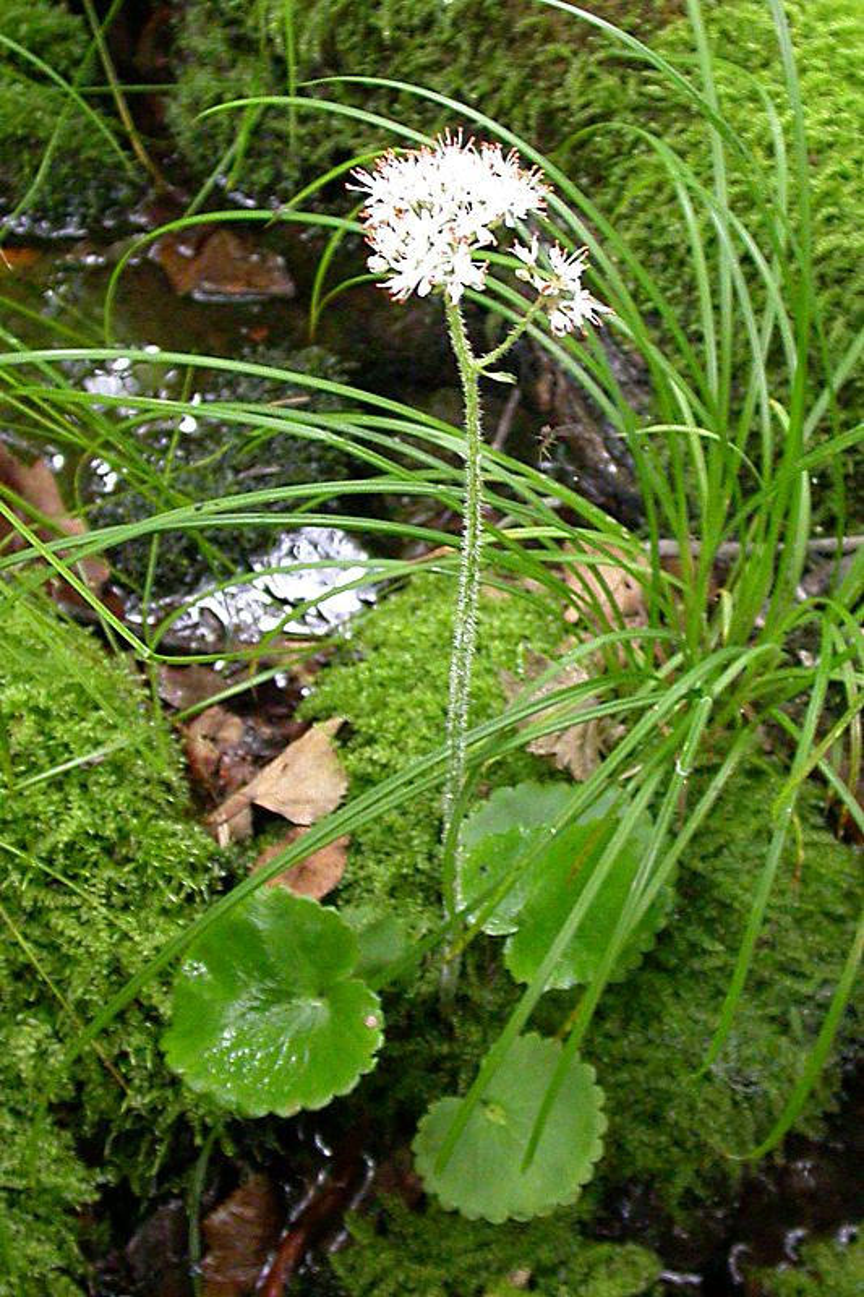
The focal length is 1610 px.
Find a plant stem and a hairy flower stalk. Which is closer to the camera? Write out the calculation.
Plant stem: pixel (464, 582), depth ≈ 50.8 cm
Hairy flower stalk: pixel (443, 260), depth ≈ 43.8 cm
Comparison: 43.8 < 50.8
Closer to the camera: hairy flower stalk
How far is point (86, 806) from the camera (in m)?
0.618
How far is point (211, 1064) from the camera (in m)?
0.558
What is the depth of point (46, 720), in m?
0.635
